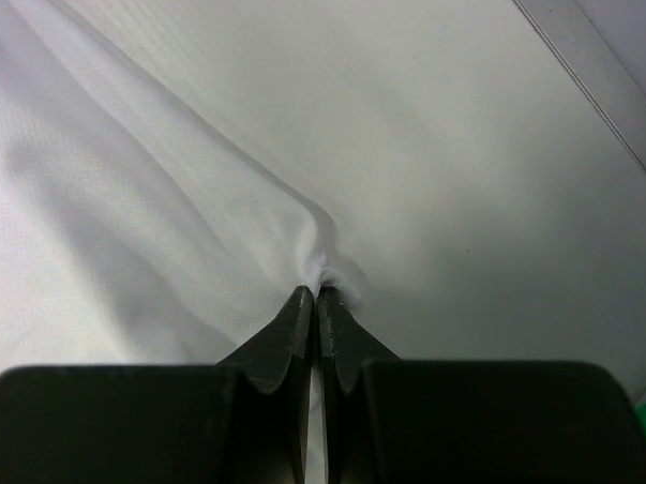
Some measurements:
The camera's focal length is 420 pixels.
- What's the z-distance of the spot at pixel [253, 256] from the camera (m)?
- ~0.147 m.
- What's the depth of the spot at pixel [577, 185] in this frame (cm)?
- ~16.3 cm.
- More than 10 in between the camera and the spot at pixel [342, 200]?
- No.
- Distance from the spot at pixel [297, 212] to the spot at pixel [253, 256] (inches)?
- ~0.8 in.
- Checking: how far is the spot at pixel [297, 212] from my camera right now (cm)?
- ~14.7 cm.
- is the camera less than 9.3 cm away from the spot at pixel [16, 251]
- No.
